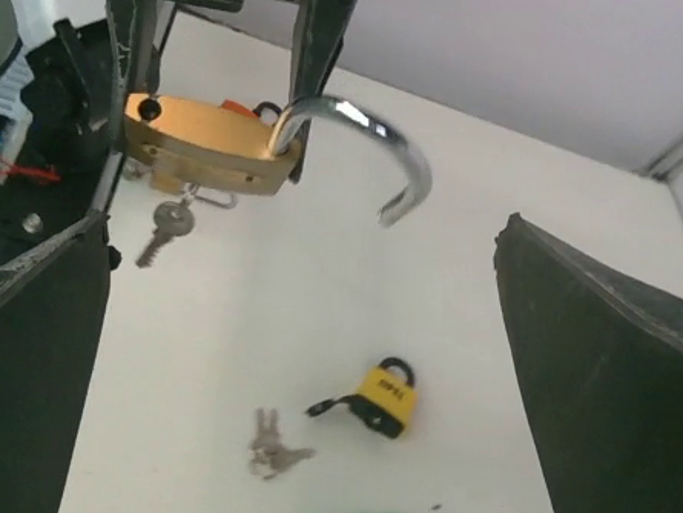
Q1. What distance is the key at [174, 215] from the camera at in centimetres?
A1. 57.6

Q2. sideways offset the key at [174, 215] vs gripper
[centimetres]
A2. left: 11.8

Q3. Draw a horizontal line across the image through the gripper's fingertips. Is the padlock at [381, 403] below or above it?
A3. below

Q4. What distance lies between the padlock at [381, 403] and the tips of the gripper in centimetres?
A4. 40.4

